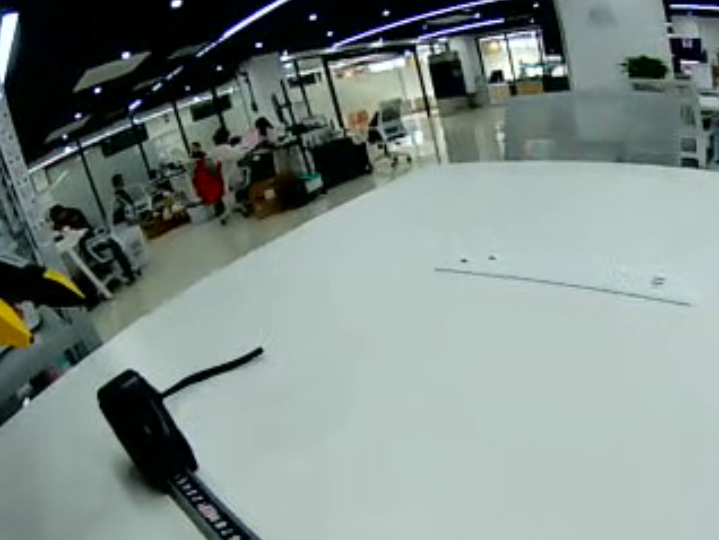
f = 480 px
The distance between the lens and the spot at (480,184) is nine hundred forty-two millimetres.
The distance between the lens and the spot at (661,44) is four thousand three hundred ninety-six millimetres.
The distance between the lens and the spot at (279,188) is five thousand one hundred forty-nine millimetres.
The distance between the lens and the spot at (591,111) is one thousand two millimetres.
The distance between the lens and the spot at (656,369) is three hundred six millimetres.
The distance between the lens and the spot at (604,398) is two hundred ninety-five millimetres.
